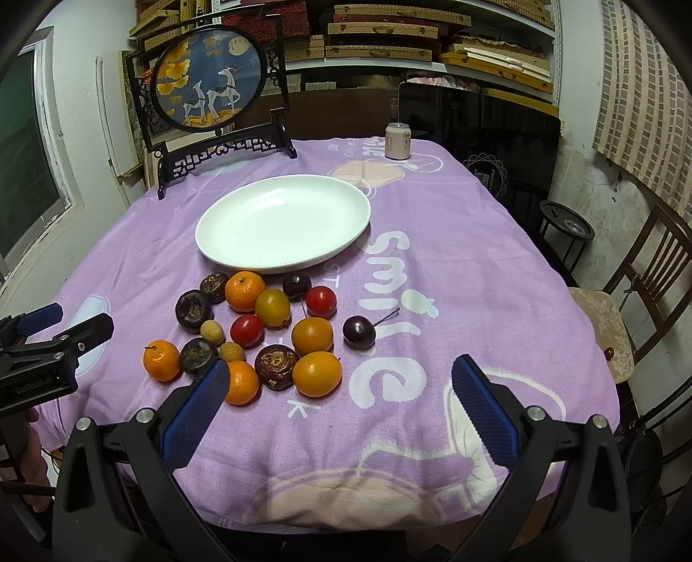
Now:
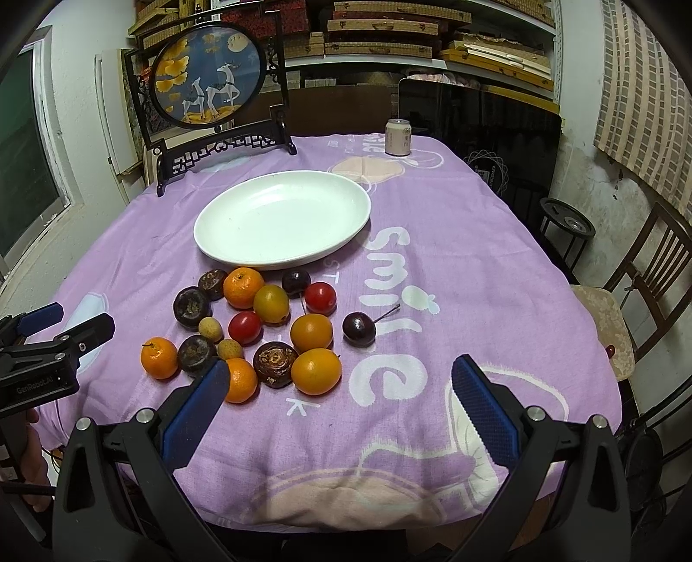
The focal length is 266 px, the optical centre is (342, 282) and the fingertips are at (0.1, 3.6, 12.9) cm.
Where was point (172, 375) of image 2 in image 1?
[174, 377]
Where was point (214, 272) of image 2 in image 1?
[215, 275]
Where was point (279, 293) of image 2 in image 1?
[280, 297]
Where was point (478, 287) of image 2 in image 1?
[476, 290]
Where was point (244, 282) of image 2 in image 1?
[245, 286]
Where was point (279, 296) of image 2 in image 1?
[280, 299]
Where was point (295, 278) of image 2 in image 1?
[295, 282]
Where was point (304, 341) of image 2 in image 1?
[305, 344]
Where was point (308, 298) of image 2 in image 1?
[309, 302]
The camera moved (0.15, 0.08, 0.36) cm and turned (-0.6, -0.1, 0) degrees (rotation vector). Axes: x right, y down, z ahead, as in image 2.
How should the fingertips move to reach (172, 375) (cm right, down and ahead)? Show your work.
Same point in image 1: (174, 377)
Lens distortion: too large to triangulate
Estimated depth ≈ 20.6 cm
Right of the camera ≈ -16.3 cm
Down from the camera ≈ 8.9 cm
From the fingertips = (right, down, depth) - fingertips = (-16.3, 8.9, 20.6) - (0.1, 3.6, 12.9) = (-16.4, 5.3, 7.7) cm
Would closing now pinch that exact spot? no
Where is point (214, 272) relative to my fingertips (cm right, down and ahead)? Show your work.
Same point in image 1: (215, 275)
Lens distortion: small
Corrected for the turn = (215, 275) rotated by (0.6, 0.1, 0) degrees = (216, 272)
Parallax in x = 216 - 214 = 2 px, too small to triangulate
Estimated depth ≈ 28.5 cm
Right of the camera ≈ -15.0 cm
Down from the camera ≈ -1.2 cm
From the fingertips = (right, down, depth) - fingertips = (-15.0, -1.2, 28.5) - (0.1, 3.6, 12.9) = (-15.1, -4.8, 15.6) cm
Would closing now pinch that exact spot? no
